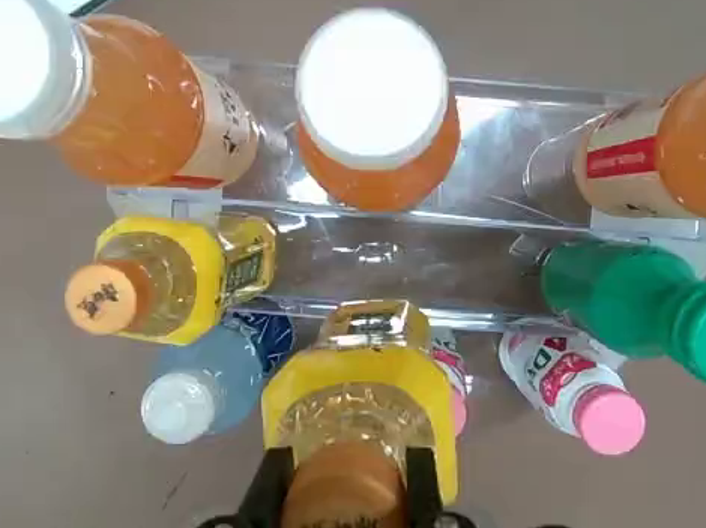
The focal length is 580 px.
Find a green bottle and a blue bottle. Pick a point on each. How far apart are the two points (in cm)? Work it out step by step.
Green bottle: at (639, 296), depth ≈ 30.9 cm
Blue bottle: at (205, 392), depth ≈ 32.5 cm
Offset across the image ≈ 24.2 cm
Depth offset = 32.5 − 30.9 = 1.6 cm
Total distance = √(offset across the image² + depth offset²) = √(24.2² + 1.6²) = 24.3 cm
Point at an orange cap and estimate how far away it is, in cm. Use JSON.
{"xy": [344, 506], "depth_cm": 12.6}
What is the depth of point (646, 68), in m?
0.514
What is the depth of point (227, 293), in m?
0.309
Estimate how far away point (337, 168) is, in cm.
18.6
